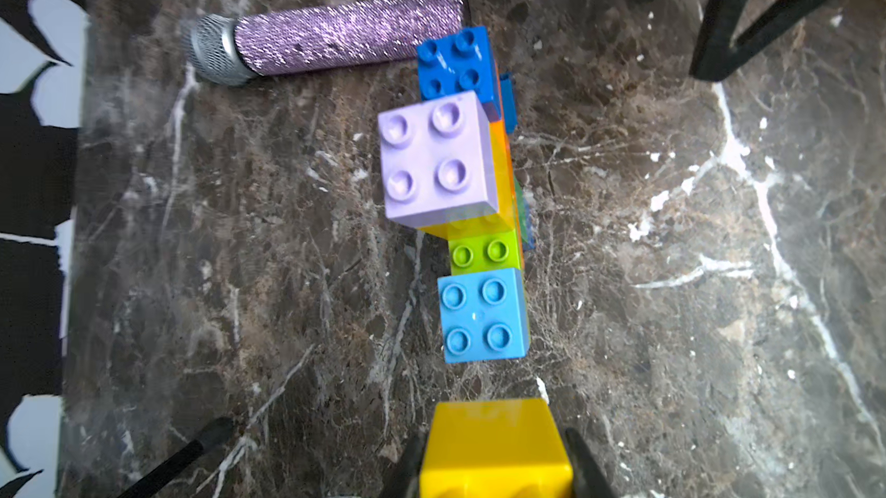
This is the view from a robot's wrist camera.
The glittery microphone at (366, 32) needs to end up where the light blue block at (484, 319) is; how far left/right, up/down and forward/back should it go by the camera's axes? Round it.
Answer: 9 centimetres right; 17 centimetres down; 12 centimetres back
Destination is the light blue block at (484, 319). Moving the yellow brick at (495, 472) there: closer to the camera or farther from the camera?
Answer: farther
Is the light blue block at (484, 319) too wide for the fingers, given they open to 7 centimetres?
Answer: no
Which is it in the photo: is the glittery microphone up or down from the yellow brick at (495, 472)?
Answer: up
